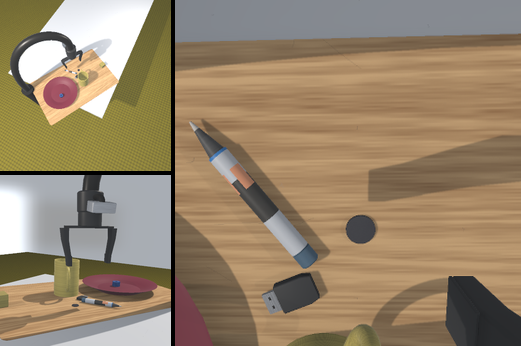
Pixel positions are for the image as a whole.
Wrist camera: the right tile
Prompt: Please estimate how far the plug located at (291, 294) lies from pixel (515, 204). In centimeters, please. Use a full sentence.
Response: Taking depth into account, the plug located at (291, 294) and pixel (515, 204) are 14.9 centimeters apart.

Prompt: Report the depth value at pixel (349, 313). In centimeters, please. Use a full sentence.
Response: The camera is separated from pixel (349, 313) by 25.9 centimeters.

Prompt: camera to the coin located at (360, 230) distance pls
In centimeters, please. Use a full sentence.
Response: The coin located at (360, 230) lies at roughly 24.8 centimeters from the camera.

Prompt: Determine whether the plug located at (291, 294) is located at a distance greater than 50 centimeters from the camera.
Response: no

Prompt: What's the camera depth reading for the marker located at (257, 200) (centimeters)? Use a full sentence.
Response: The camera sees the marker located at (257, 200) at a depth of 23.1 centimeters.

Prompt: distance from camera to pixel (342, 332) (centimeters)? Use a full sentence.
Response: Along the camera's viewing axis, pixel (342, 332) is 26.1 centimeters out.

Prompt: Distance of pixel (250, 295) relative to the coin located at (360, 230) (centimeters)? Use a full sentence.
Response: The straight-line distance between the coin located at (360, 230) and pixel (250, 295) is 8.5 centimeters.

